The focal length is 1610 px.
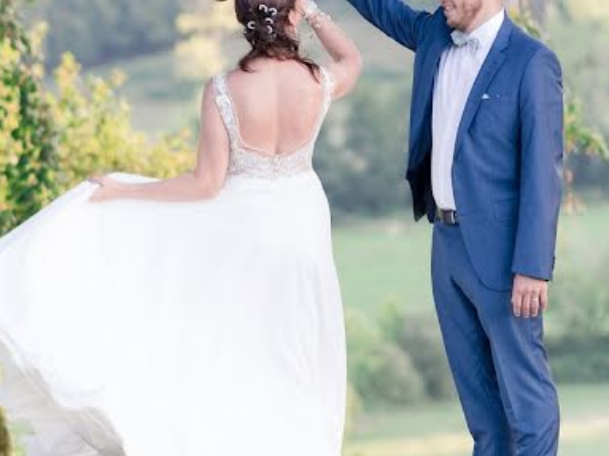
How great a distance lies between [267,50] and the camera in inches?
232

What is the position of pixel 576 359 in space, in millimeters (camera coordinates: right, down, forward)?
(10910, 5290, 64663)

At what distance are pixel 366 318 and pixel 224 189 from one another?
58172 millimetres

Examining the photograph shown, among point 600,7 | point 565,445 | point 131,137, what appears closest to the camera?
point 131,137

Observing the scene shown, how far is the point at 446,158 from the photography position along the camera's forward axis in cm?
625

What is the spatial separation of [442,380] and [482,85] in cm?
5729

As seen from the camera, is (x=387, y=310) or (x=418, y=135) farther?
(x=387, y=310)

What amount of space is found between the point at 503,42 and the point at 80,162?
10368 mm

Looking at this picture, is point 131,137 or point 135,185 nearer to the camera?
point 135,185

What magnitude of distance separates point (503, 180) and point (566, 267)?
61.8 m

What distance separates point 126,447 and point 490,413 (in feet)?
5.22

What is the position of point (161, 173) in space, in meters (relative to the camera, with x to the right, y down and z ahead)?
(-1.51, -0.57, 16.98)

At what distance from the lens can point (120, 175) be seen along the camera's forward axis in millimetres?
6177

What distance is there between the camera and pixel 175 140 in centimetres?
1773

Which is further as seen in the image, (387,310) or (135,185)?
(387,310)

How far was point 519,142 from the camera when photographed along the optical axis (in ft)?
20.2

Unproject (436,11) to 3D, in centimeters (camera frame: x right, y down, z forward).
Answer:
(53, -88, 649)

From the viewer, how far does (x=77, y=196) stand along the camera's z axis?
6.00m

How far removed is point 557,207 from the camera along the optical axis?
238 inches

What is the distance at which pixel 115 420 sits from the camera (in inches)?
221

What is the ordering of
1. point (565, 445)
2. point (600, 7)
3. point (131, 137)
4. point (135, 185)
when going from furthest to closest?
point (600, 7) → point (565, 445) → point (131, 137) → point (135, 185)

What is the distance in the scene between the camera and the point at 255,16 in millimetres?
5827

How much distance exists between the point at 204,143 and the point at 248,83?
28 centimetres
